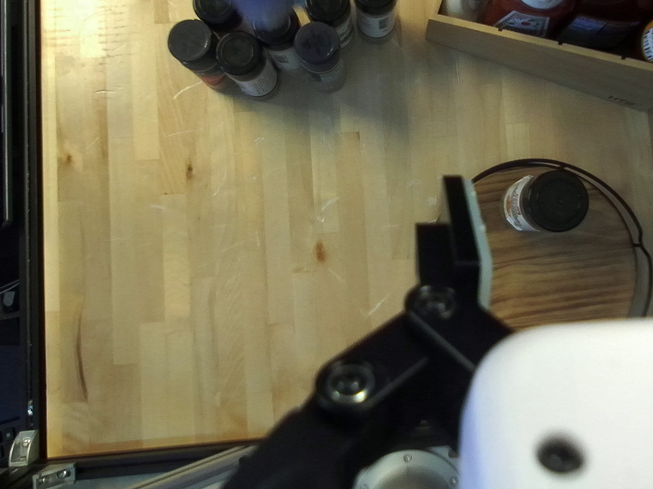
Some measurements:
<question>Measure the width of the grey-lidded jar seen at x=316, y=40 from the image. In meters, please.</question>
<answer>around 0.040 meters</answer>
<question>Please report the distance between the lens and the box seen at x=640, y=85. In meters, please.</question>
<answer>around 0.591 meters</answer>
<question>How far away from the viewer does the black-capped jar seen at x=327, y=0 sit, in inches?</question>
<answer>around 21.7 inches</answer>
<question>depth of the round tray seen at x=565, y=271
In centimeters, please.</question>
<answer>around 62.3 centimeters</answer>
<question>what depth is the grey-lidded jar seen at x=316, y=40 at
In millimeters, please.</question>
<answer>around 542 millimeters</answer>
